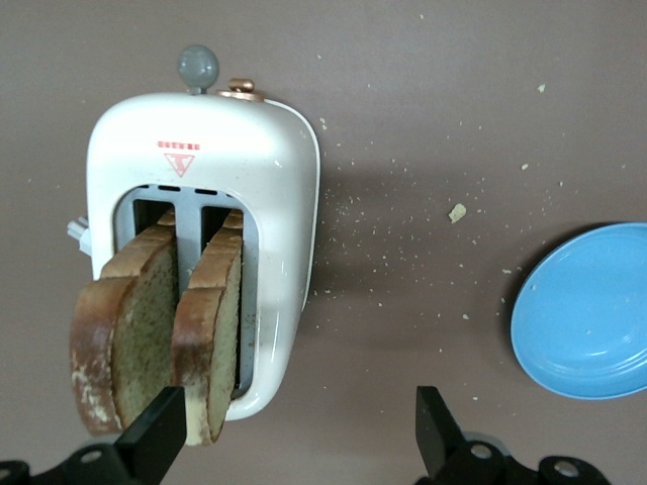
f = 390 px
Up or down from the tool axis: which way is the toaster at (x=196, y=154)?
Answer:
up
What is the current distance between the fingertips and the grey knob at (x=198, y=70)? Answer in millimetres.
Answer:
184
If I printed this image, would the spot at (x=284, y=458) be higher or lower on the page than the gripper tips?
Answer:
Lower.
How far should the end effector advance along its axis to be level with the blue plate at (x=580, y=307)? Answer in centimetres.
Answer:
24.5
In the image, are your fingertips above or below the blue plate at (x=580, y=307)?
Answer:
Below.
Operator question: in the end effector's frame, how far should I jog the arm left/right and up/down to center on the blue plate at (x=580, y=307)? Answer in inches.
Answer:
10.9 to the right / 0.9 down
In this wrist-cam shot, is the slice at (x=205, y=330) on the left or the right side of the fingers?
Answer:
left
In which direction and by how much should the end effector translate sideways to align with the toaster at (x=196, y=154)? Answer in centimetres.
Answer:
6.2 to the left
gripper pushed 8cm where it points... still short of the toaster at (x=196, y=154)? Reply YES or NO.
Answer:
NO.
